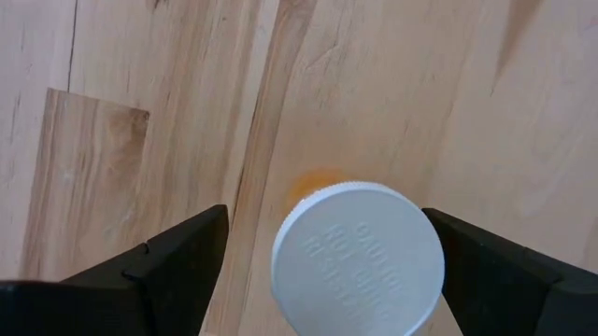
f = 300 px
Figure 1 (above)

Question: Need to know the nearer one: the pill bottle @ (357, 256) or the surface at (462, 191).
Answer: Closer: the pill bottle @ (357, 256)

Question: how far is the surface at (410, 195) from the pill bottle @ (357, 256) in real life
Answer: 7.6 centimeters

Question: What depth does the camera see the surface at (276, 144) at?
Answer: Depth: 13.6 centimeters.

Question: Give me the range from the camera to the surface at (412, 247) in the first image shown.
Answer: That's 7.8 centimeters.

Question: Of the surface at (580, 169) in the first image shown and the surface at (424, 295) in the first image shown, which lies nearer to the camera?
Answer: The surface at (424, 295) in the first image shown, it seems.

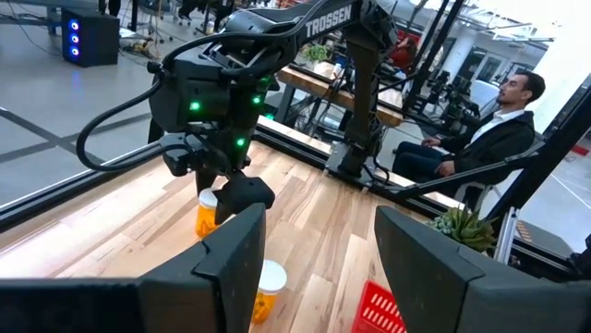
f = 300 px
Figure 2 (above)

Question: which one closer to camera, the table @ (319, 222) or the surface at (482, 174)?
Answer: The table @ (319, 222), by the look of it.

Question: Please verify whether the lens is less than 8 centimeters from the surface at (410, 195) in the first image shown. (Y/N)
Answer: N.

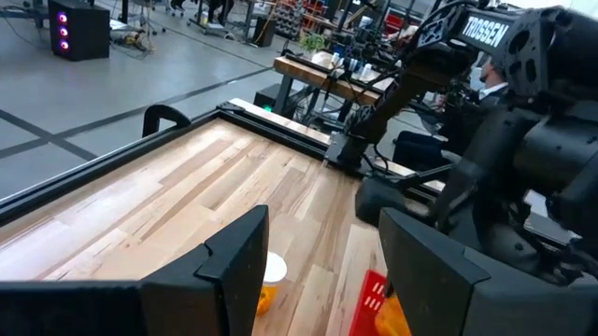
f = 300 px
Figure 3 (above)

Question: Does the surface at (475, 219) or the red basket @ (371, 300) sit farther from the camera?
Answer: That's the red basket @ (371, 300).

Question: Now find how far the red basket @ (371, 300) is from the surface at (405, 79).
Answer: approx 35.4 centimeters

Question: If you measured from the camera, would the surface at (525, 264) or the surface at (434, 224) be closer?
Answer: The surface at (525, 264) is nearer the lens.

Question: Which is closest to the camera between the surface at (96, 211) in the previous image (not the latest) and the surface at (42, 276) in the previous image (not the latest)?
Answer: Should be the surface at (42, 276) in the previous image (not the latest).

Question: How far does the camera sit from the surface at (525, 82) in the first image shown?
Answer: Looks like 14.0 centimeters.

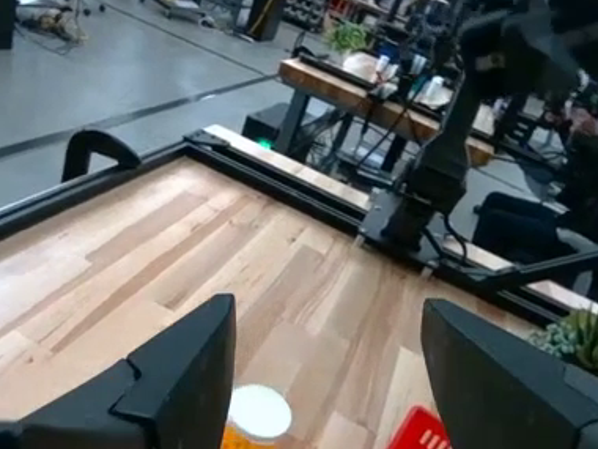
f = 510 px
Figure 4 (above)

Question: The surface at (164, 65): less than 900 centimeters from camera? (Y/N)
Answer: Y.

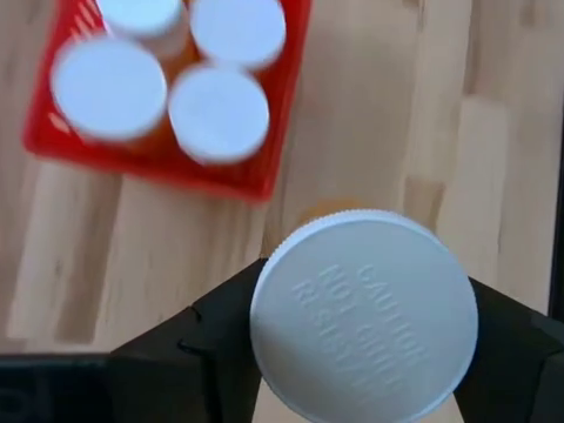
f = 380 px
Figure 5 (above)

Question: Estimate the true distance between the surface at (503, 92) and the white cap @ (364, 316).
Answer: About 28.3 centimeters apart.

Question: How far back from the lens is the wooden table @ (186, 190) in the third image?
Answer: The camera is 51.9 centimeters from the wooden table @ (186, 190) in the third image.

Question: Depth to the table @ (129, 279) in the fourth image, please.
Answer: It's roughly 51.8 centimeters from the lens.

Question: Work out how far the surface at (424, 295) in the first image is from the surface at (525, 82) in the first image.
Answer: I get 12.1 centimeters.

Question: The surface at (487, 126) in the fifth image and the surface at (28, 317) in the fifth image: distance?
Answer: Estimated: 32.6 centimeters.

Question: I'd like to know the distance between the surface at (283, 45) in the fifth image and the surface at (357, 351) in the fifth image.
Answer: Just about 16.9 centimeters.

